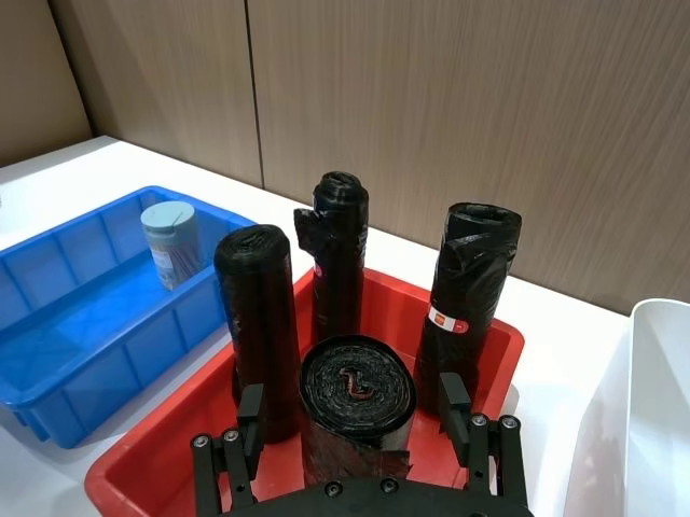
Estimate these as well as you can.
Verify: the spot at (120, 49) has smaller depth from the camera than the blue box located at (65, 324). No
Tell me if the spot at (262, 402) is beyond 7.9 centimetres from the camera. Yes
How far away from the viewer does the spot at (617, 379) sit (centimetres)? Approximately 24.9 centimetres
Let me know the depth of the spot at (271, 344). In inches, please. Approximately 9.9 inches
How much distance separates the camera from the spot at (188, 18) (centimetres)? Approximately 54.0 centimetres
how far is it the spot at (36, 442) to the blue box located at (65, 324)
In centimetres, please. Approximately 12.1 centimetres
